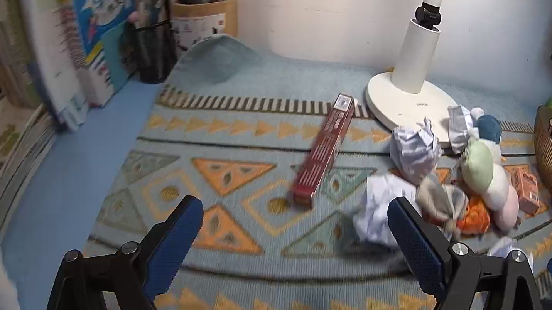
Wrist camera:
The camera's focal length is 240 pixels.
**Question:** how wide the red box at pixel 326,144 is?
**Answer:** About 22 mm.

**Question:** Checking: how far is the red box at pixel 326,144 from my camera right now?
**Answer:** About 221 mm.

